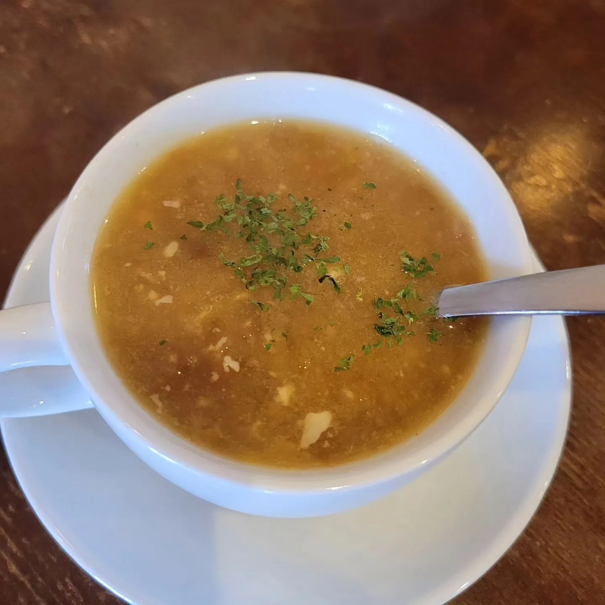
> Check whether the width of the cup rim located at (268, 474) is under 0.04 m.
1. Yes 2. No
2
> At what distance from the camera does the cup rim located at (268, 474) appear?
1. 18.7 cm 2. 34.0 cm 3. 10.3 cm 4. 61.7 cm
1
